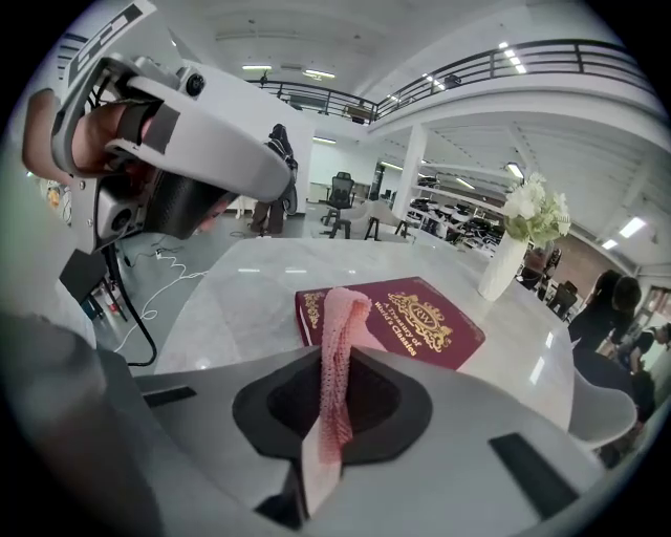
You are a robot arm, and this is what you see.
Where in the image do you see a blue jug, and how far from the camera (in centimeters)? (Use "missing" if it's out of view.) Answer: missing
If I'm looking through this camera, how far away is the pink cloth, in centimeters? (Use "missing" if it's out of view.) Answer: 8.6
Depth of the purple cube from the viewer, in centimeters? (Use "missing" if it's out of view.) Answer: missing
